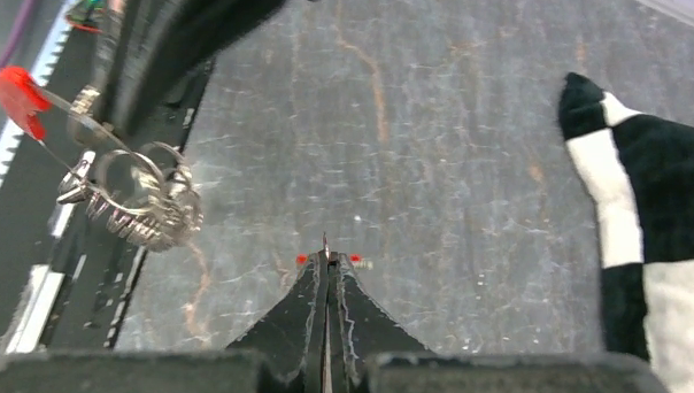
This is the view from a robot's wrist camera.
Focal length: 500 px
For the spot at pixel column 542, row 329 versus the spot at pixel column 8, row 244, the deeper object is the spot at pixel column 542, row 329.
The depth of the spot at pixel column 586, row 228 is 20.3 inches.
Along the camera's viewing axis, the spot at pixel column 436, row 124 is 19.3 inches out.
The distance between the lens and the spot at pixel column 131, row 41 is 5.6 inches.
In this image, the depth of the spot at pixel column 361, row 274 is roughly 17.1 inches.
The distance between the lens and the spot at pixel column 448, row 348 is 17.4 inches.
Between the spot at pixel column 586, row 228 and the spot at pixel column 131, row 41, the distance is 19.3 inches.
